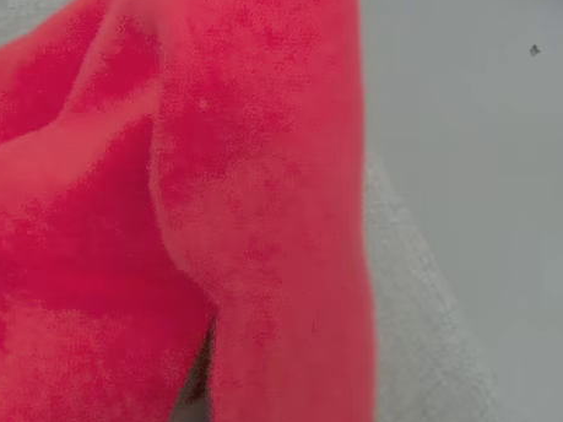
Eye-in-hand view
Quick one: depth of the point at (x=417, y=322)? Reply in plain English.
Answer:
From where the picture was taken, the point at (x=417, y=322) is about 0.189 m away.
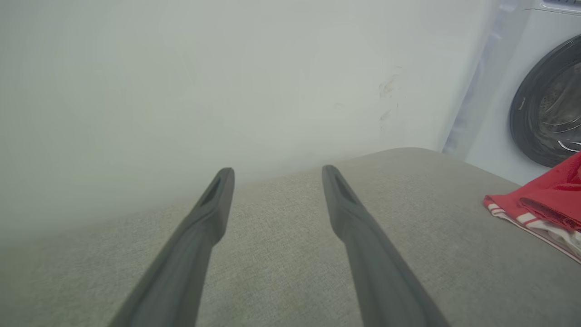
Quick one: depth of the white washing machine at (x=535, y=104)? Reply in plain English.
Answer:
From where the picture was taken, the white washing machine at (x=535, y=104) is about 0.761 m away.
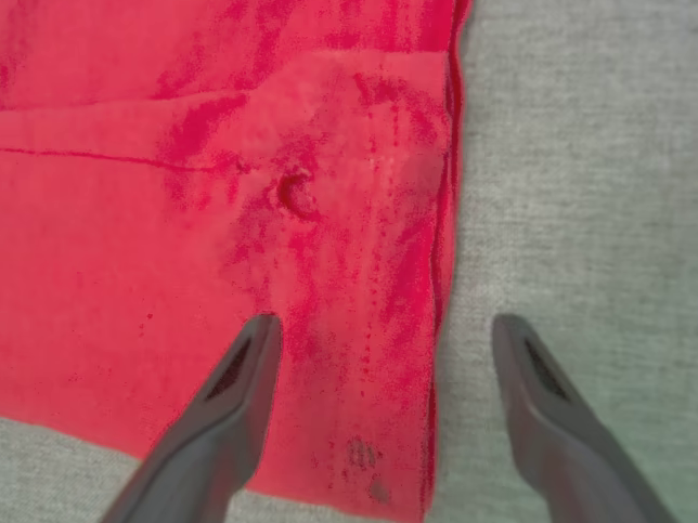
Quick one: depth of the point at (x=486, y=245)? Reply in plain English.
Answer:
From where the picture was taken, the point at (x=486, y=245) is about 0.112 m away.
